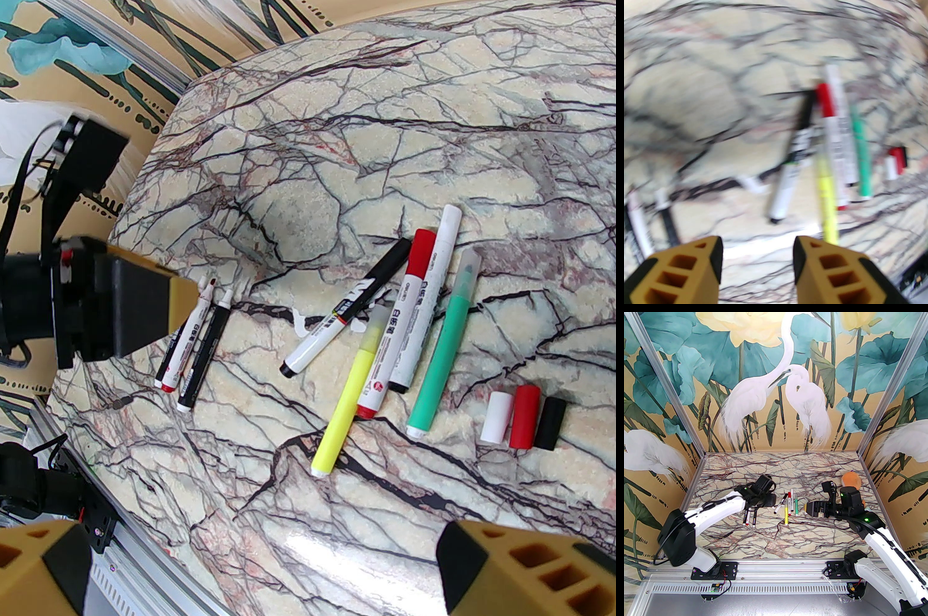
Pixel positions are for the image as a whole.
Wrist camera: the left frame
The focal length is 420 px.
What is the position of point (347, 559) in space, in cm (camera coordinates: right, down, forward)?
(3.2, 17.8, 25.9)

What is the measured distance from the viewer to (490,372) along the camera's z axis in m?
0.26

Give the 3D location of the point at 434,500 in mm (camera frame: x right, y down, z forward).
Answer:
(85, 124, 244)

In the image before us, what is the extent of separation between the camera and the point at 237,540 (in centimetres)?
31.6

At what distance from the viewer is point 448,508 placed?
236 millimetres

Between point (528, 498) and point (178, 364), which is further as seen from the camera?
point (178, 364)

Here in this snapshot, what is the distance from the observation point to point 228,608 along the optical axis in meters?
0.29

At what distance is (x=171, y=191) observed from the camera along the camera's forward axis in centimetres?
59.5

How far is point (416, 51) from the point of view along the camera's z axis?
0.40 meters

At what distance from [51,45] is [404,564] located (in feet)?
3.09

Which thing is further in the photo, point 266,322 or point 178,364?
point 178,364

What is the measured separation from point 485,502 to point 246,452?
20.4 cm

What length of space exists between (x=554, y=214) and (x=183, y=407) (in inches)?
14.61

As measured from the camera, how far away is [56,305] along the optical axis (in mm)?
198

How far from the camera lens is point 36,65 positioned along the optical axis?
560mm

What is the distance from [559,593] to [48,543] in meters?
0.10

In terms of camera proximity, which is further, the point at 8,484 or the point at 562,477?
the point at 8,484
